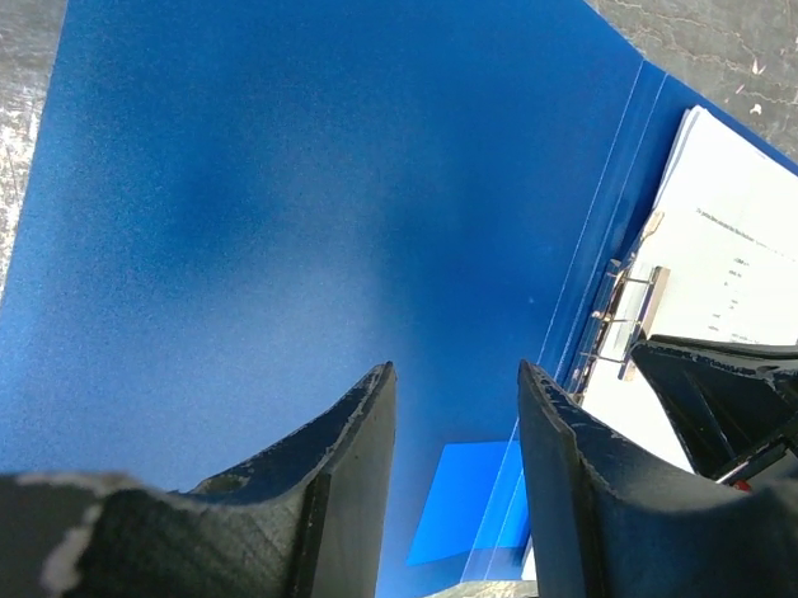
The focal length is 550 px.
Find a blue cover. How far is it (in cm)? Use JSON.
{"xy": [344, 178], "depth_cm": 23.2}
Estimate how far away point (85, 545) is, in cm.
3.1
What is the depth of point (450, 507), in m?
0.309
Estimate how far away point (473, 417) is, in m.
0.300
